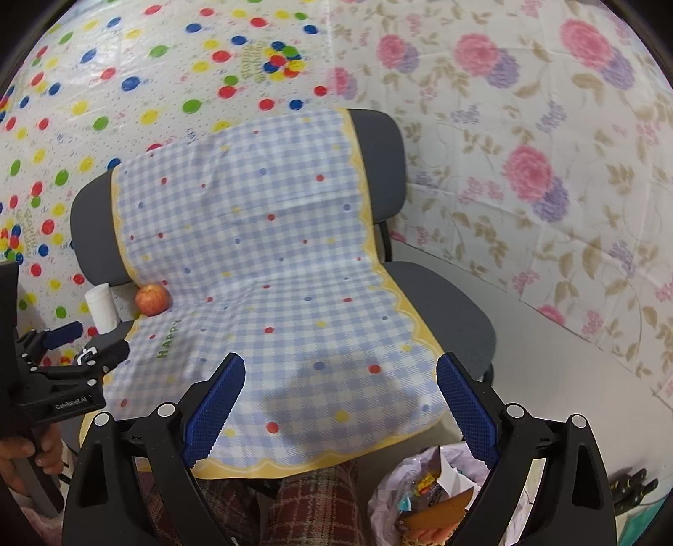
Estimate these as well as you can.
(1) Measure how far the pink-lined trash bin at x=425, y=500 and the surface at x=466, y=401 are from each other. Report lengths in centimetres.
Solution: 42.5
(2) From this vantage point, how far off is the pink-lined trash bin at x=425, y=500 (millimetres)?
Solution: 320
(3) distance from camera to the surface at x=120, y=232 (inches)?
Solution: 16.4
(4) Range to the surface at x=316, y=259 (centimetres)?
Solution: 57.3
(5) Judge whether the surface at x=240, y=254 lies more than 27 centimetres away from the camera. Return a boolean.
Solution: True
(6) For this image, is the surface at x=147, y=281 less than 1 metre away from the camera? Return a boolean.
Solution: True
